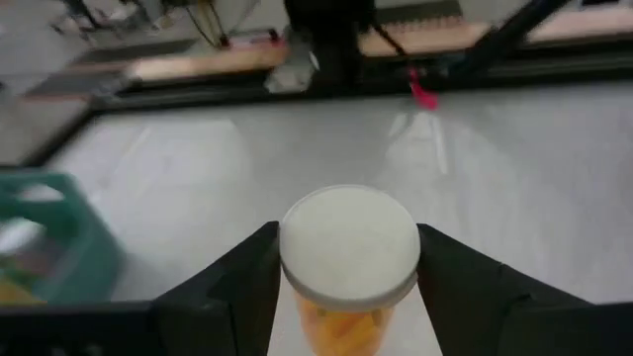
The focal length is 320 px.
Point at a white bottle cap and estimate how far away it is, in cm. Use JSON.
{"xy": [348, 228], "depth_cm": 10.0}
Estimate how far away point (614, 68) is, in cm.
30.8
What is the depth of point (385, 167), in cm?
29.0
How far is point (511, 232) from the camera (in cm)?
22.4
